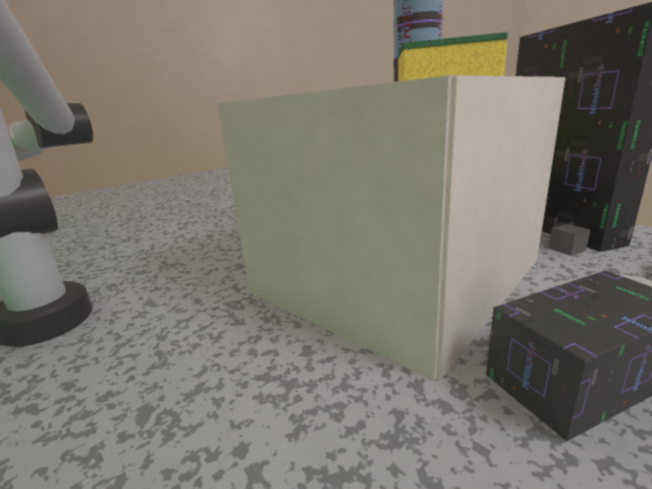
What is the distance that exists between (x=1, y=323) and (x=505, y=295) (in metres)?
0.542

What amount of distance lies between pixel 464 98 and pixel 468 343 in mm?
218

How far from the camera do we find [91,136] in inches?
25.66

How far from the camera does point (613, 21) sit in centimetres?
43.0

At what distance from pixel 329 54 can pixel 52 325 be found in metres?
2.730

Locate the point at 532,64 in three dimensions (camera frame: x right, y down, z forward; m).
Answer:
(0.321, -0.280, 0.551)

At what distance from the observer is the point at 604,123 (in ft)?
1.508

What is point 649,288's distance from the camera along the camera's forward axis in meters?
0.276

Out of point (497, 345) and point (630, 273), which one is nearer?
point (497, 345)

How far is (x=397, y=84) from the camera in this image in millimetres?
233

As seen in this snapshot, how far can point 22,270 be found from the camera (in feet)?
1.229

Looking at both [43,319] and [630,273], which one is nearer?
[43,319]

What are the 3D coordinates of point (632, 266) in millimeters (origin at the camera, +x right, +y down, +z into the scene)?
(390, 28, 450)

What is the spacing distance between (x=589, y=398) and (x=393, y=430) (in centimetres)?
12.7

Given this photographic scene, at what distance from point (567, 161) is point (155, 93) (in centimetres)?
250.4

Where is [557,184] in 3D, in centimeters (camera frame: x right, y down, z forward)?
(35.5, -9.1, 54.1)

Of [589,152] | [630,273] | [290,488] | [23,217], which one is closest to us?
[290,488]

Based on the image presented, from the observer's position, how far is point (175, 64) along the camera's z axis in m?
2.325

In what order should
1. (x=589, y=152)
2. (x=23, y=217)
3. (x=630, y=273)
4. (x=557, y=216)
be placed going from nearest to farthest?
(x=23, y=217) → (x=630, y=273) → (x=589, y=152) → (x=557, y=216)

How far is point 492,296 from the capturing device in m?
0.360

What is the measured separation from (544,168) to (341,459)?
385mm

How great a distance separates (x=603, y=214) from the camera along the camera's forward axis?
48.0cm

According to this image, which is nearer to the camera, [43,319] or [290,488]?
[290,488]
